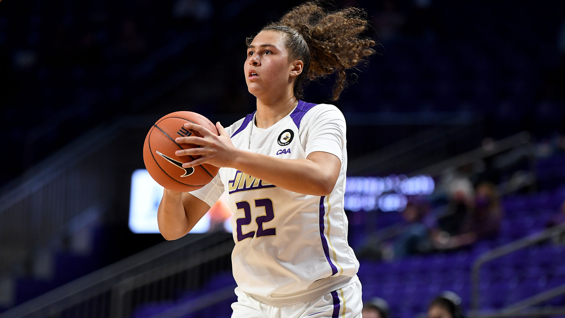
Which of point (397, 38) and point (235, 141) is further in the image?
point (397, 38)

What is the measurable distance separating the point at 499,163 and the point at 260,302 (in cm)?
1808

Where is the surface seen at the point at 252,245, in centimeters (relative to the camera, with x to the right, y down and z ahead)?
(-13, 38, 612)

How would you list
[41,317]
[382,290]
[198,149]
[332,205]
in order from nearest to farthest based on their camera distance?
[198,149]
[332,205]
[382,290]
[41,317]

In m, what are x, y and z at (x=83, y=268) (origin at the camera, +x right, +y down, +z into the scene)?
(-3.69, 2.03, 25.81)

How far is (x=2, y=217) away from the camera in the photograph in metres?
23.0

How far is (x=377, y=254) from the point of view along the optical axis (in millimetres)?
20490

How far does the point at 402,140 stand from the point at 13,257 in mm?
7451

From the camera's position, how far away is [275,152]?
619 cm

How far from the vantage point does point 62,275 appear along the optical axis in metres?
25.0

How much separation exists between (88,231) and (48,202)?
6.59ft

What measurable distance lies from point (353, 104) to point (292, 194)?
2182 cm

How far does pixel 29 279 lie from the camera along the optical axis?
948 inches

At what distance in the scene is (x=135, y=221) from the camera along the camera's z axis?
2723 cm

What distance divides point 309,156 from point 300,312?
704 mm

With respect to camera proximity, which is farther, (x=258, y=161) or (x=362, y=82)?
(x=362, y=82)

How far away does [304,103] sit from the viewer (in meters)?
6.58

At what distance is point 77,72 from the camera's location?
28776mm

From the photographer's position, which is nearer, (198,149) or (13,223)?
(198,149)

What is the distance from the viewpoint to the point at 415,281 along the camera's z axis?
704 inches

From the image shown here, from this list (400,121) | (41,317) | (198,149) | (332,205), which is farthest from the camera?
(400,121)

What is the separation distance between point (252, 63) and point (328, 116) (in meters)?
0.45

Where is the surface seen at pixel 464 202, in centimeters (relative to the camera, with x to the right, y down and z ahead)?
(266, 63, 2033)
